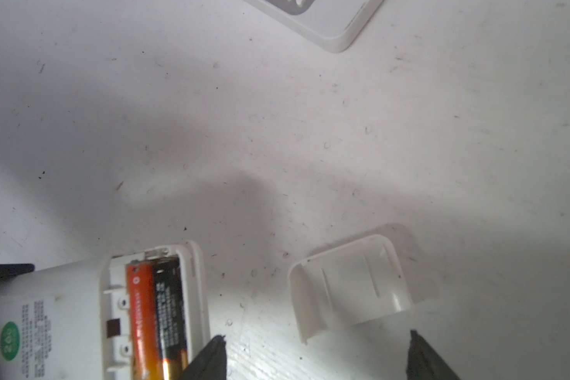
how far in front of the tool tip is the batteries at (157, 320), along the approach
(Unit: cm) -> 0.6 cm.
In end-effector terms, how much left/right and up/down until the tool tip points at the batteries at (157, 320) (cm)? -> Left 5.8 cm, up 0.7 cm.
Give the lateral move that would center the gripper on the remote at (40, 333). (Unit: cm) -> Left 11.2 cm.
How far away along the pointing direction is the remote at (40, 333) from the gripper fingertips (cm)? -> 1.1 cm.
